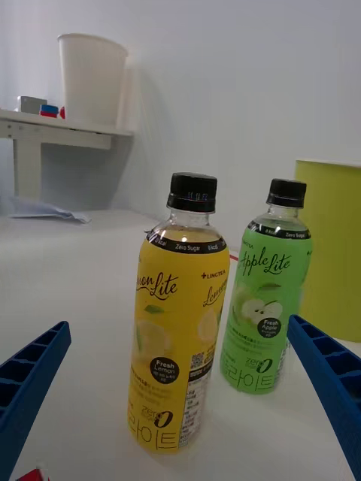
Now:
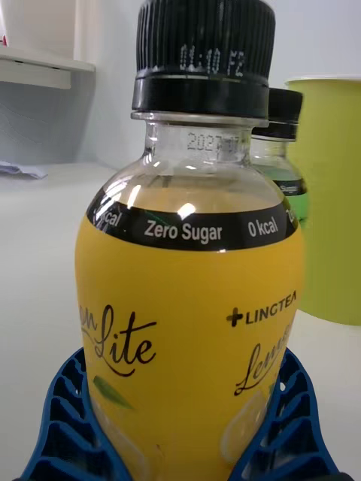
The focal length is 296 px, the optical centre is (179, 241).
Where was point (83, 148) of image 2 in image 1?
[118, 197]
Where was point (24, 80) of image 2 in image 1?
[75, 143]
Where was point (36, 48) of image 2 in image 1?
[87, 119]
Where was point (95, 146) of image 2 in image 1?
[129, 196]
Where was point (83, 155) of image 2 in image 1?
[116, 202]
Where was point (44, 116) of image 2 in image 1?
[84, 169]
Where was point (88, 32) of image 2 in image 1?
[129, 107]
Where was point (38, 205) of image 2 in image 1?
[91, 245]
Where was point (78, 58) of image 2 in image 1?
[120, 126]
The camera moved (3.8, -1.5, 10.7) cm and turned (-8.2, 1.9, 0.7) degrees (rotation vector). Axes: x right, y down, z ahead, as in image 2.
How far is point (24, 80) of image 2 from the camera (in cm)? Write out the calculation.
In image 1: (75, 143)
Lens distortion: small
Corrected for the turn = (75, 143) rotated by (8.2, -1.9, -0.7) degrees = (56, 93)
Parallax in x = 56 - 24 = 32 px
Pixels from centre = 56 - 179 = -123 px
Depth = (focal length * move right - pixels from centre * move ahead) / parallax = (296 * 3.8 - (-123) * 10.7) / 32 = (1124.8 - (-1316.1)) / 32 = 2440.9 / 32 = 76.3 cm
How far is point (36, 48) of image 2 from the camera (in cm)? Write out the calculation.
In image 1: (87, 119)
Lens distortion: small
Corrected for the turn = (87, 119) rotated by (8.2, -1.9, -0.7) degrees = (67, 65)
Parallax in x = 67 - 36 = 31 px
Pixels from centre = 67 - 179 = -112 px
Depth = (focal length * move right - pixels from centre * move ahead) / parallax = (296 * 3.8 - (-112) * 10.7) / 31 = (1124.8 - (-1198.4)) / 31 = 2323.2 / 31 = 74.9 cm
